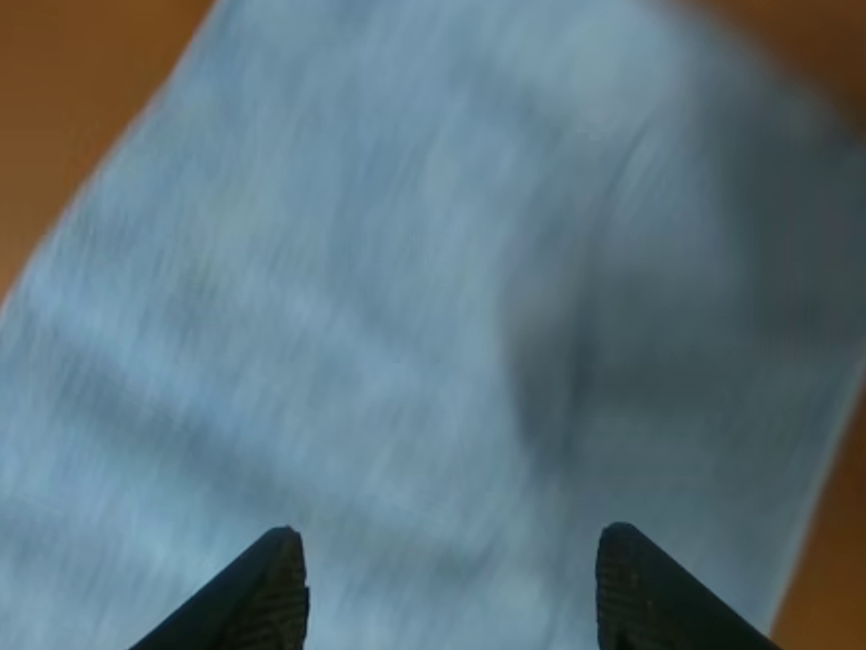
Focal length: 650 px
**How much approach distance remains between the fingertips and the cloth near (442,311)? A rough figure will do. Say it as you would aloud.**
One hundred six millimetres.

